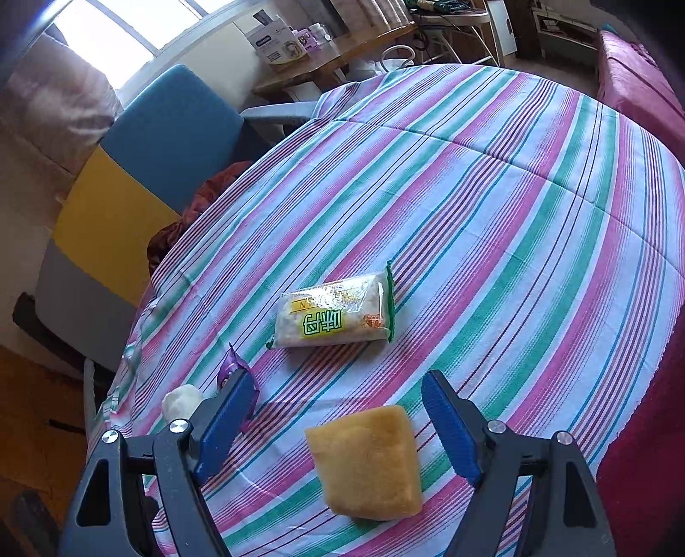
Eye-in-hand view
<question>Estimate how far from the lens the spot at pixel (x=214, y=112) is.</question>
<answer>approximately 61.6 centimeters</answer>
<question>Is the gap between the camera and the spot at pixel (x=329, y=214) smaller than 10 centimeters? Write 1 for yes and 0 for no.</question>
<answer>0</answer>
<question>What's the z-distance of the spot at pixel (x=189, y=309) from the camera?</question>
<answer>approximately 32.4 centimeters</answer>
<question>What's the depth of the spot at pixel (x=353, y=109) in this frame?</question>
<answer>approximately 34.9 centimeters</answer>
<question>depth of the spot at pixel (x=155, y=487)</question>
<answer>approximately 22.8 centimeters</answer>
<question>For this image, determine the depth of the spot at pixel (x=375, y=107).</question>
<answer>approximately 32.5 centimeters</answer>
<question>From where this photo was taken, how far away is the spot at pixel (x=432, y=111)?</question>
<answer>approximately 26.6 centimeters</answer>
